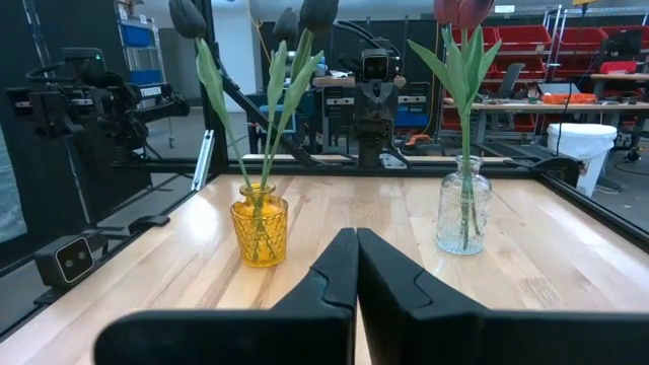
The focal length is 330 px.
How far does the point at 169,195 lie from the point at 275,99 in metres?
2.90

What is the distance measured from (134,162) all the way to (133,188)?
2.37 meters

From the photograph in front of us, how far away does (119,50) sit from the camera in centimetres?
272.2

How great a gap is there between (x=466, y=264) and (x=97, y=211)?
276.2 cm

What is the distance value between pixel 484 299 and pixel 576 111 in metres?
3.15

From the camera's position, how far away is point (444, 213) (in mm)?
442

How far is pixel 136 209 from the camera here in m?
2.68

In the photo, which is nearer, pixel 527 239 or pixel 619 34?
pixel 527 239

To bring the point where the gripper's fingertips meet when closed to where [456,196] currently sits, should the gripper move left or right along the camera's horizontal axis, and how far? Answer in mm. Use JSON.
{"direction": "right", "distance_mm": 157}

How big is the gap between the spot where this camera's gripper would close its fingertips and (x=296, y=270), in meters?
0.32

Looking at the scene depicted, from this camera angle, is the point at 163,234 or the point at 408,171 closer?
the point at 163,234

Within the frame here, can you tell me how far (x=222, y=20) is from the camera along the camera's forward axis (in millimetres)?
4626

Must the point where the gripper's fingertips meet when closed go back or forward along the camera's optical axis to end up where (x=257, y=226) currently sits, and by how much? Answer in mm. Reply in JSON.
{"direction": "forward", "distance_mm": 292}

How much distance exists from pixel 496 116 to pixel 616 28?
1825 millimetres

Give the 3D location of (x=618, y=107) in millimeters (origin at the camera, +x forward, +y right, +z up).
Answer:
(2615, 2351, 612)

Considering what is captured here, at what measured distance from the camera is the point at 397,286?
6.7 centimetres

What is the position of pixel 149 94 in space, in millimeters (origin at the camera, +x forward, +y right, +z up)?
(768, -416, 210)

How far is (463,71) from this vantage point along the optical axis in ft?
1.15

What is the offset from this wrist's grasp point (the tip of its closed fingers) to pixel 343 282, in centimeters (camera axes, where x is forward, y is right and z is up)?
(-4.1, -0.7, -0.2)

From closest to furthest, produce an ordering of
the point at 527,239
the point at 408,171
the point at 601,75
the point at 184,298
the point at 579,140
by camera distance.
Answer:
the point at 184,298
the point at 527,239
the point at 408,171
the point at 579,140
the point at 601,75

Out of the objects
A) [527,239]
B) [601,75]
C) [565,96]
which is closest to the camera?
[527,239]

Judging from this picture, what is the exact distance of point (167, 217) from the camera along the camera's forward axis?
548 mm

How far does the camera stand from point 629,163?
349.2cm

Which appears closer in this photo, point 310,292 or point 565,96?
point 310,292

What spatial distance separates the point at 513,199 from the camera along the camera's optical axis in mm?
608

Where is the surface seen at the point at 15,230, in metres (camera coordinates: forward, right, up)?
(1.851, -1.769, -0.266)

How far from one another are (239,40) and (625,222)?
4.96 meters
